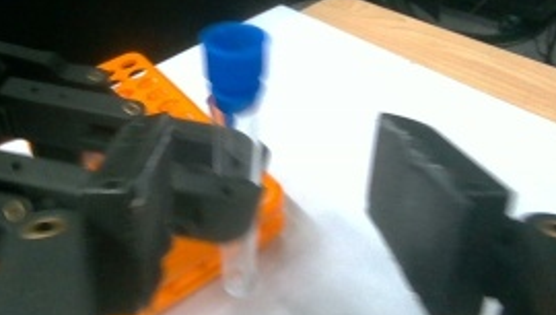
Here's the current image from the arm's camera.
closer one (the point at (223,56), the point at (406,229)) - The point at (406,229)
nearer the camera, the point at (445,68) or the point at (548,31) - The point at (445,68)
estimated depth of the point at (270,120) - 15.6 inches
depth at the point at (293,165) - 13.9 inches
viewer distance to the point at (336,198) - 12.9 inches
